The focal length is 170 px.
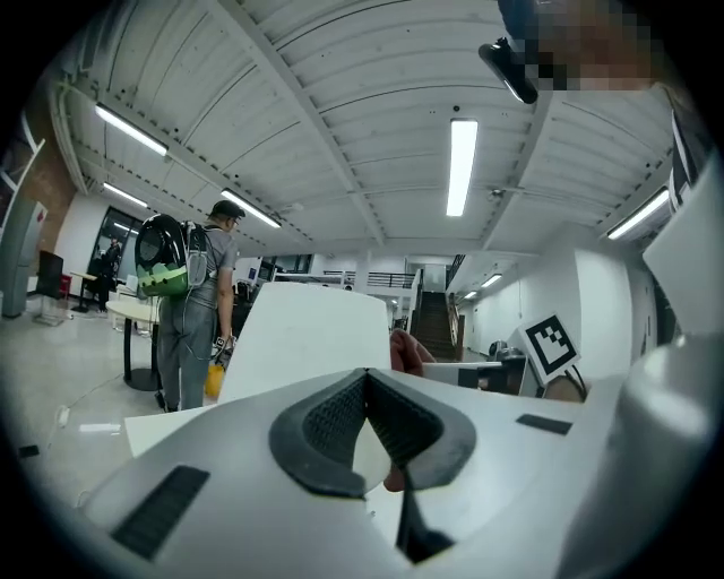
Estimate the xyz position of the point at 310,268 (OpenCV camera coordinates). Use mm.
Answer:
(-1862, -641, 5929)

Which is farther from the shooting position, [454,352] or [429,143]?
[454,352]

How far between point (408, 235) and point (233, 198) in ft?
10.58

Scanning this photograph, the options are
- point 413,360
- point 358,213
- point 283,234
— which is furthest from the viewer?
point 283,234

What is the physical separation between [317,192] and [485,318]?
19.184ft

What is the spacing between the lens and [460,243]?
302.2 cm

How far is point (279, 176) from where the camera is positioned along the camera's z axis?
2.15m

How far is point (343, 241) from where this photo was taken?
13.142 feet

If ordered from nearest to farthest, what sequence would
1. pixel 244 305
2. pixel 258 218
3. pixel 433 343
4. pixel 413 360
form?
pixel 413 360 < pixel 244 305 < pixel 258 218 < pixel 433 343

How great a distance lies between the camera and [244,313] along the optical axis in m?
2.27

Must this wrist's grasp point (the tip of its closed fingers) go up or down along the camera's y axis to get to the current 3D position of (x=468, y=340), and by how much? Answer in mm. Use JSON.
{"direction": "down", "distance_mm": 1760}

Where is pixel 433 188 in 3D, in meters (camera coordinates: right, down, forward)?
(0.960, -1.329, 2.021)

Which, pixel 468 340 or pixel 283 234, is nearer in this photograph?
pixel 283 234

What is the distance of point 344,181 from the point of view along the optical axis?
75.87 inches

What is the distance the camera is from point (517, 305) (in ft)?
10.21

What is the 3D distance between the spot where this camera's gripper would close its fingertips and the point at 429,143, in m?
2.12

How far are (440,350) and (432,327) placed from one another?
0.97m

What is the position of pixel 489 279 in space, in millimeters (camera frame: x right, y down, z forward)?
(3271, -170, 3822)

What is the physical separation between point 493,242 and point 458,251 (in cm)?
70.4

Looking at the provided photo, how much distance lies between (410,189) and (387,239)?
1.51 m

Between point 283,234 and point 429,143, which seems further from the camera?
point 283,234

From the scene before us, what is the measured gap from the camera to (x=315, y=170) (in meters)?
2.02

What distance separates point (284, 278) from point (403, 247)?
2.91 m

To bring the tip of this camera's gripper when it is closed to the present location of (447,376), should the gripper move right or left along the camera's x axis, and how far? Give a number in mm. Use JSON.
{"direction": "right", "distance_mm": 83}

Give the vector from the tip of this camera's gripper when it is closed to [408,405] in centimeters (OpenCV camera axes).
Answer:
(1.7, 1.1, -3.1)

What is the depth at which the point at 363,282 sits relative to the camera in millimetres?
3581

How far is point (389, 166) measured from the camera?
1.82 metres
